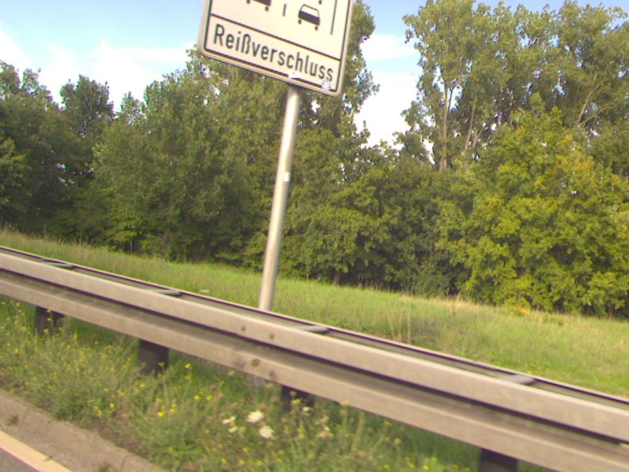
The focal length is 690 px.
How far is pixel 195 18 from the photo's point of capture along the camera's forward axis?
5.17 metres

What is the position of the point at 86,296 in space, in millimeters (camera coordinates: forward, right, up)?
(5063, -1543, -399)

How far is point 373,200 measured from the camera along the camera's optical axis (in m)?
46.1

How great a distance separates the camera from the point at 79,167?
5677 cm

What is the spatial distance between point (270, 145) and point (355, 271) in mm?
18596

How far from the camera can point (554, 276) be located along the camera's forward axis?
42301 millimetres

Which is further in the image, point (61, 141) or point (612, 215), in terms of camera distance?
point (61, 141)

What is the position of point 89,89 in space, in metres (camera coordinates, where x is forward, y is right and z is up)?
(63.61, -19.32, 12.31)

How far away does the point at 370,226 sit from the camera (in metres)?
45.9

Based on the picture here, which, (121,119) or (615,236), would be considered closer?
(615,236)

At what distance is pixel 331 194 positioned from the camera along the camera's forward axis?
156 ft

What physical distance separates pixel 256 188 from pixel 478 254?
66.7ft

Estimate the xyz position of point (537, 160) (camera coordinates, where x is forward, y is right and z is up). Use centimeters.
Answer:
(4134, 1382, 446)

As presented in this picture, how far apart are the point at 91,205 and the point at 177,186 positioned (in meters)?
9.64

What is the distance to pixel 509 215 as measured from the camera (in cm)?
4311

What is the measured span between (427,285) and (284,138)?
55.5 feet

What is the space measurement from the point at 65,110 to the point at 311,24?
60783 millimetres

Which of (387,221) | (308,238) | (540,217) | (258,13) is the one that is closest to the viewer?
(258,13)

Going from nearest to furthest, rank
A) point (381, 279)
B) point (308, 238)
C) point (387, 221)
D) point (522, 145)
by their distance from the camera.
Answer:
point (522, 145), point (308, 238), point (387, 221), point (381, 279)

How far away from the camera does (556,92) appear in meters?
68.5

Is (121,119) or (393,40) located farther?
(121,119)

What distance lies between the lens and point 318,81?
5.62 metres

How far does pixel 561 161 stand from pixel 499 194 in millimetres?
5584
